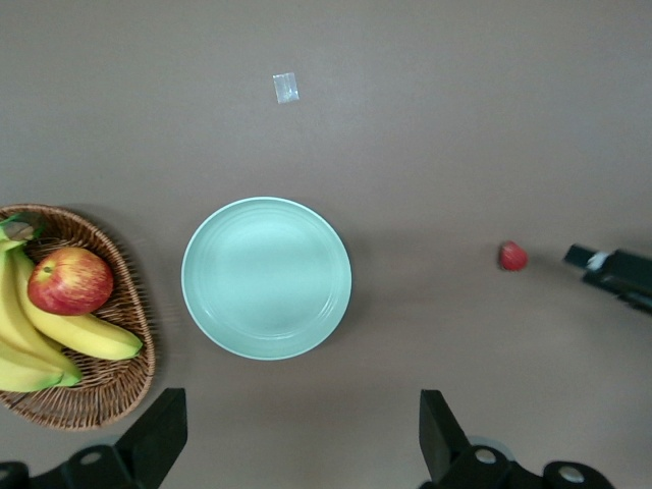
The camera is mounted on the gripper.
Does the pale mint plate @ (266, 270) need a smaller clear spot on the shelf than the red strawberry @ (512, 259) before the robot sets it down?
No
Which of the pale mint plate @ (266, 270) or the red strawberry @ (512, 259) could be photographed in full against the smaller backdrop?
The red strawberry
